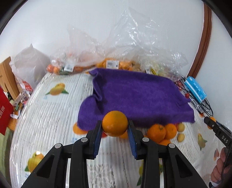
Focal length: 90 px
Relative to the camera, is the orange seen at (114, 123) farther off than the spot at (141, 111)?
No.
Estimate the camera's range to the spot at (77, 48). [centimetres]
The depth is 24.4 centimetres.
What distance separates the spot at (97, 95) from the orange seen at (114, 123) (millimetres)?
Approximately 130 millimetres.
